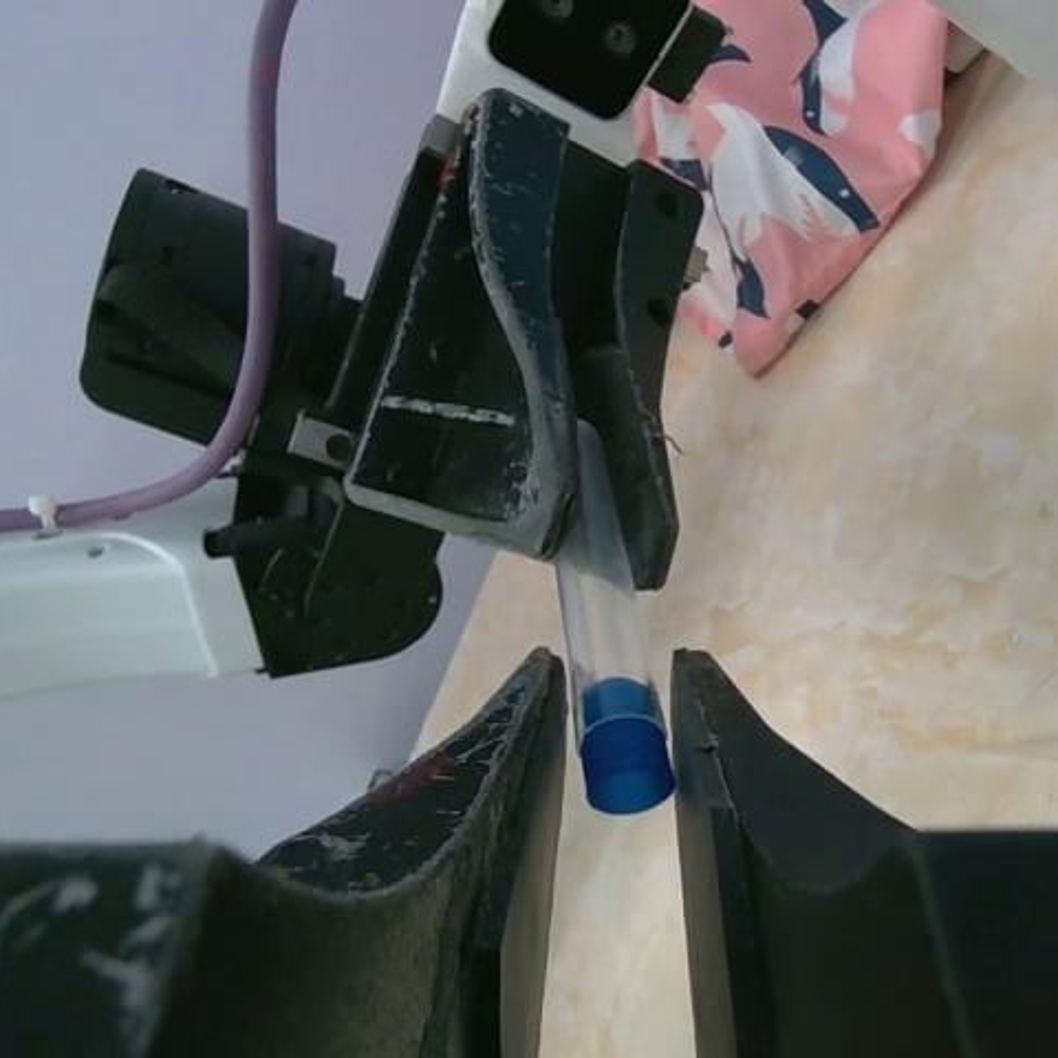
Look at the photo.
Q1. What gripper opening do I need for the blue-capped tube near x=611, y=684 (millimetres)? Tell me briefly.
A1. The width of the blue-capped tube near x=611, y=684 is 12 mm.

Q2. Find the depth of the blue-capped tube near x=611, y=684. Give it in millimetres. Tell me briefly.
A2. The range from the camera to the blue-capped tube near x=611, y=684 is 139 mm.

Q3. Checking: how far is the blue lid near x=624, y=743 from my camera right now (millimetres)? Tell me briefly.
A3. Seen from the camera, the blue lid near x=624, y=743 lies at a depth of 132 mm.

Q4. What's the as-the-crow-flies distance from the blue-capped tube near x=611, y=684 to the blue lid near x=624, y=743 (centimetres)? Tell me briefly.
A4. Between the blue-capped tube near x=611, y=684 and the blue lid near x=624, y=743, the distance is 1.0 cm.

